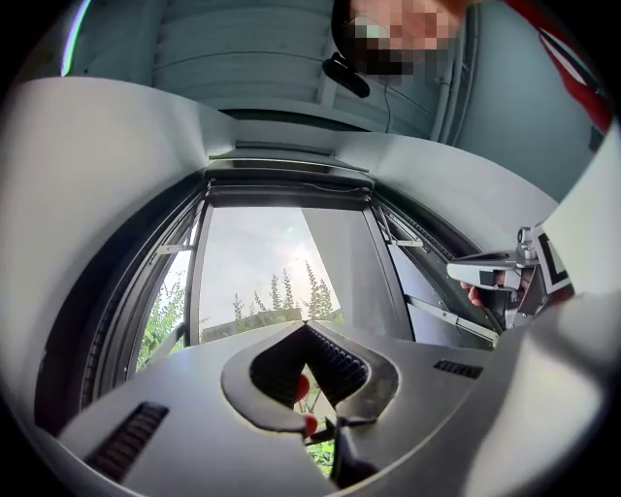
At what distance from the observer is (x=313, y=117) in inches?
39.51

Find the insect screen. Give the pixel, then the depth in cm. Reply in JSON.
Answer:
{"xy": [286, 191], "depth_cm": 51.6}

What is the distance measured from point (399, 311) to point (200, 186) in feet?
2.59

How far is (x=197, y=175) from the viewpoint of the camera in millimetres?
391

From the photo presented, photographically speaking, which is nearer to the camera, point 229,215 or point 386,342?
point 386,342

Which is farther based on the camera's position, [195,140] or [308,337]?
[195,140]

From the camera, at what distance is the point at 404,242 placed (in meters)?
0.47

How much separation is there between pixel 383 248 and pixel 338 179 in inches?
13.18

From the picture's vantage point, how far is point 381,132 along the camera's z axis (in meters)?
1.11

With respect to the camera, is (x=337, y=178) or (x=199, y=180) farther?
(x=337, y=178)

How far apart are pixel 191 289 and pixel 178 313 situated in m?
0.07

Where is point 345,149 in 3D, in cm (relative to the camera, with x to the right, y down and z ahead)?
(25.5, -69.2, 88.8)

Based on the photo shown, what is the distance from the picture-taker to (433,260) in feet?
1.18

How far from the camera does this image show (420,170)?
408mm

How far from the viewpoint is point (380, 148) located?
0.58m

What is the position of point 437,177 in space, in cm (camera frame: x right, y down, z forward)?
(40.8, -22.9, 35.3)

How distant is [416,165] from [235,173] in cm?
65.4

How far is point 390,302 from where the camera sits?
0.49m
